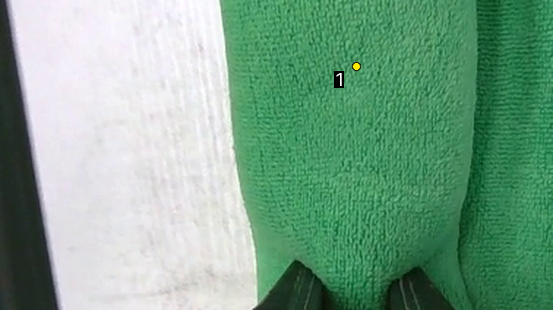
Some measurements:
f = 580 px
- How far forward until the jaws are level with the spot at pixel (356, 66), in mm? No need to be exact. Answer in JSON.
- {"value_mm": 15}
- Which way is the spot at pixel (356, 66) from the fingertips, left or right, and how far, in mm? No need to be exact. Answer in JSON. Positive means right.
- {"right_mm": 2}
